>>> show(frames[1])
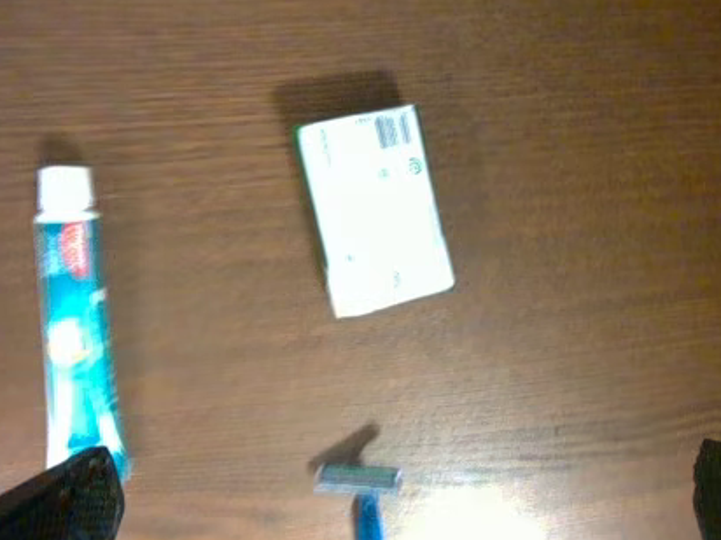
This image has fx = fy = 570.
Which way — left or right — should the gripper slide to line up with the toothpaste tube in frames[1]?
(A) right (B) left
B

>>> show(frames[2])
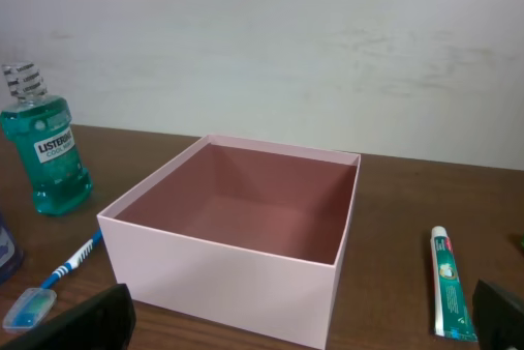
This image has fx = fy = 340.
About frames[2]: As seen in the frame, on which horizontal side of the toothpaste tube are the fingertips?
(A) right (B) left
B

